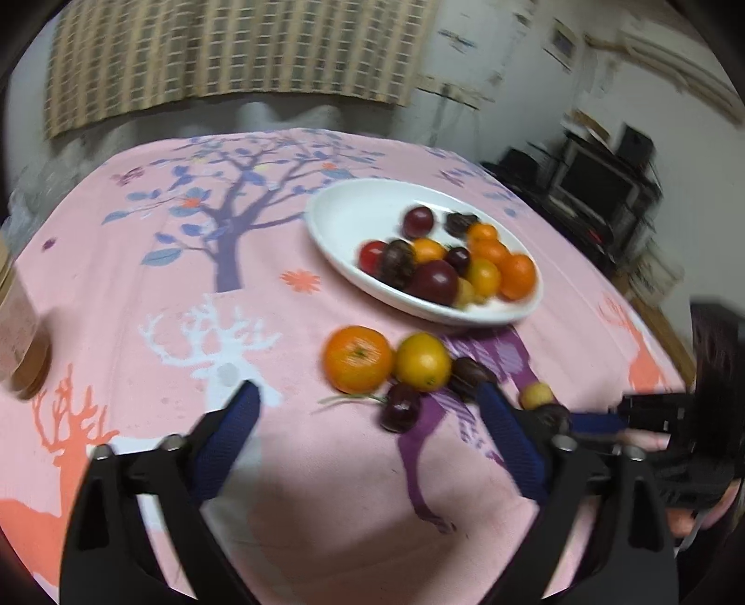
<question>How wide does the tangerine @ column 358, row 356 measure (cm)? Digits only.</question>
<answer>4.1</answer>
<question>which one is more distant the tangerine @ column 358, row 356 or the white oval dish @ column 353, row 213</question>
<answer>white oval dish</answer>
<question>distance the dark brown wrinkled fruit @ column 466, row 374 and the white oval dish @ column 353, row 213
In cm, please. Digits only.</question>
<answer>22.5</answer>
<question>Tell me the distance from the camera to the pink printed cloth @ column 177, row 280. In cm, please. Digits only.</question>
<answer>20.0</answer>
